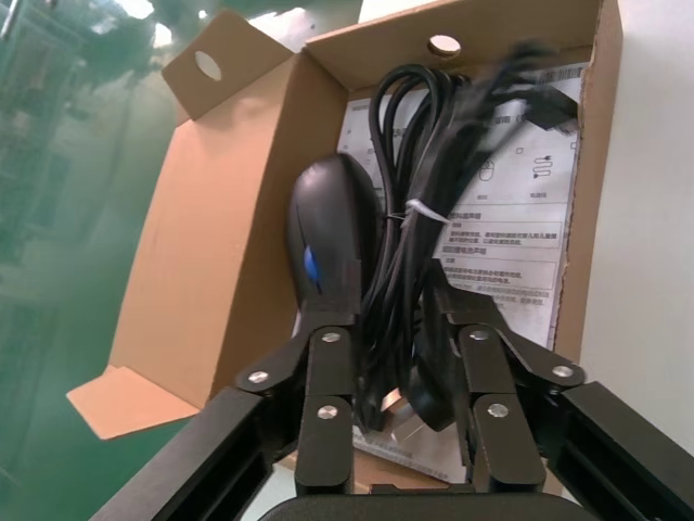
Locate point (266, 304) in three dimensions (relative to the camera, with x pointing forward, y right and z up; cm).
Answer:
(29.8, -5.1, -2.8)

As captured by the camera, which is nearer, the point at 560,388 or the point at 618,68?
the point at 560,388

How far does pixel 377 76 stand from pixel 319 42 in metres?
0.045

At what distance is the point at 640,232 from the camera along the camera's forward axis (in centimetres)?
20.8

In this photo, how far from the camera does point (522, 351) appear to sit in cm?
11.4

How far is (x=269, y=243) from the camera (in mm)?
301

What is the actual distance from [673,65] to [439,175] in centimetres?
15.9

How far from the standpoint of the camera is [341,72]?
327 mm

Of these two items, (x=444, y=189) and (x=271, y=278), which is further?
(x=271, y=278)

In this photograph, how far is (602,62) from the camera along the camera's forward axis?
0.681ft

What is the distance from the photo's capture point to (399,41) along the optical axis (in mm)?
281

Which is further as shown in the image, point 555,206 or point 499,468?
point 555,206

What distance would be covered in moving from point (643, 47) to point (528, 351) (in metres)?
0.203

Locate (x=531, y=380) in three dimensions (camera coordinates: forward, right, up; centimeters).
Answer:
(10.7, 4.2, -2.8)

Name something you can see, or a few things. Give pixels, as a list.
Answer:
- mouse [329,223]
- cable [421,163]

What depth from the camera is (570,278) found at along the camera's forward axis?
0.640 ft

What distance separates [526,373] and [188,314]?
0.264 metres

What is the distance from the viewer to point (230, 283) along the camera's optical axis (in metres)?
0.292
